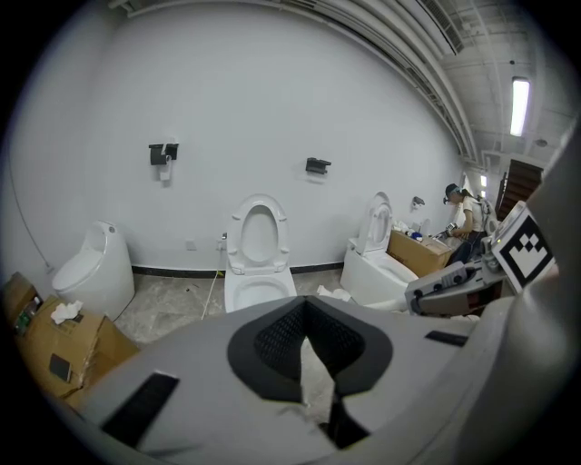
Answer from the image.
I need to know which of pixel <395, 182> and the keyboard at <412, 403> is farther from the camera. Not visible
pixel <234, 223> vs pixel <377, 226>, which is further away Pixel <377, 226>
which of pixel <262, 326> and pixel <369, 153> does the camera see from farther away Pixel <369, 153>
